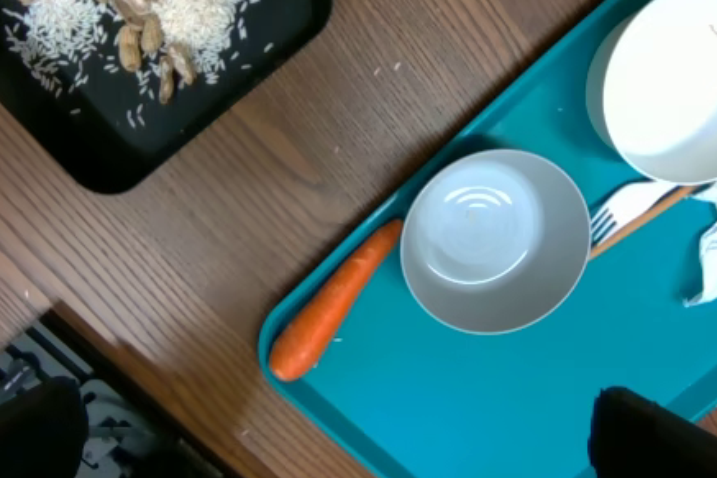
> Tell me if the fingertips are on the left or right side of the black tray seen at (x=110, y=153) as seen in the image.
right
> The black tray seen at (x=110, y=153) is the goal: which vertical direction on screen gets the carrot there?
up
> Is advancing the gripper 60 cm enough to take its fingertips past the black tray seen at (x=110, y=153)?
Yep.
